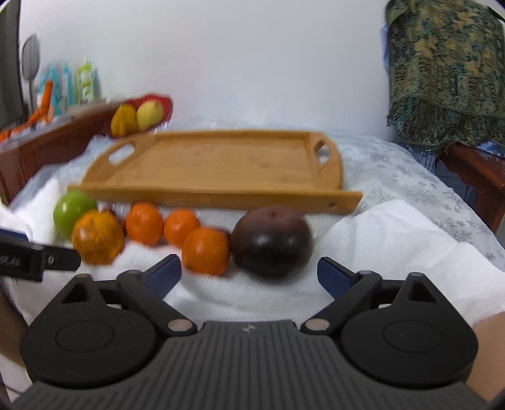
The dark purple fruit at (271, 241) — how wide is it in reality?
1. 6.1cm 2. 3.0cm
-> 1. 6.1cm
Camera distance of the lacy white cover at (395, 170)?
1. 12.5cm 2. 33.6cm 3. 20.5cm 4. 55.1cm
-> 2. 33.6cm
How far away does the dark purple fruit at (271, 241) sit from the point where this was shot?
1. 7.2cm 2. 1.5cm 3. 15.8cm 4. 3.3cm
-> 3. 15.8cm
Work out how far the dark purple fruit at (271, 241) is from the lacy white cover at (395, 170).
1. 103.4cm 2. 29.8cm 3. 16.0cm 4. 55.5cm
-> 2. 29.8cm
